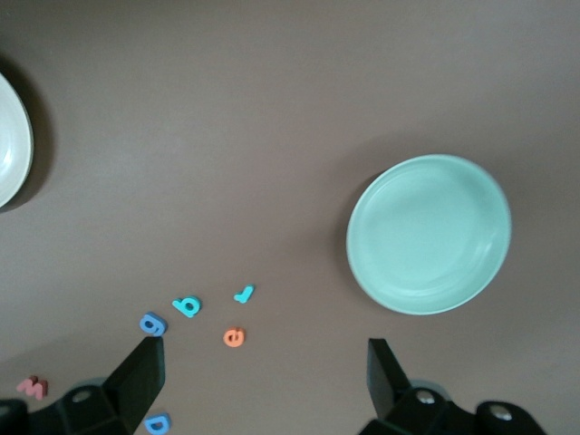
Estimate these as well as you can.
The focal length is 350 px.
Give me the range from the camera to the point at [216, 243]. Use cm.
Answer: 44.3 cm
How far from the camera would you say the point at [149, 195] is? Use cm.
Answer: 42.8 cm
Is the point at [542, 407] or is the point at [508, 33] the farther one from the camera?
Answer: The point at [542, 407]
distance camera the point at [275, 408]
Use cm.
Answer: 49.8 cm
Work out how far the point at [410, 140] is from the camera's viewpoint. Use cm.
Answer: 41.8 cm
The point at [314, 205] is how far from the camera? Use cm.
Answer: 43.4 cm
